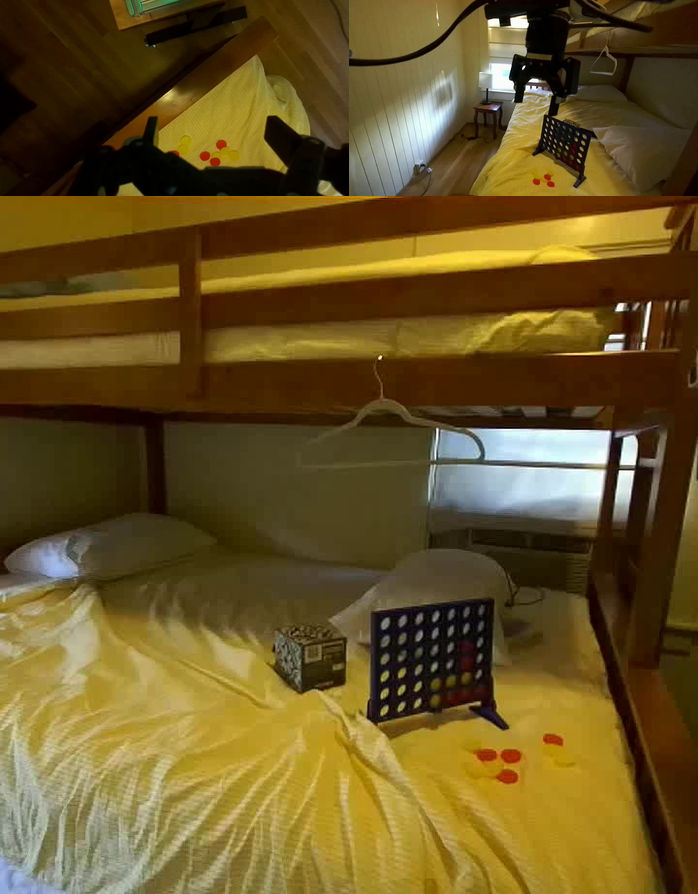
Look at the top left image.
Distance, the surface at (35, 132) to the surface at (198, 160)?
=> Around 1.342 meters
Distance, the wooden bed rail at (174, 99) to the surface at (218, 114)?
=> Around 0.158 meters
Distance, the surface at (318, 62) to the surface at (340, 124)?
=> Around 0.471 meters
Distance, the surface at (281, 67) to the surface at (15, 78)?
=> Around 1.783 meters
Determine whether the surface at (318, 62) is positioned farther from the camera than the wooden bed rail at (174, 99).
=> Yes
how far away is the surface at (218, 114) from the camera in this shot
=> Around 0.590 meters
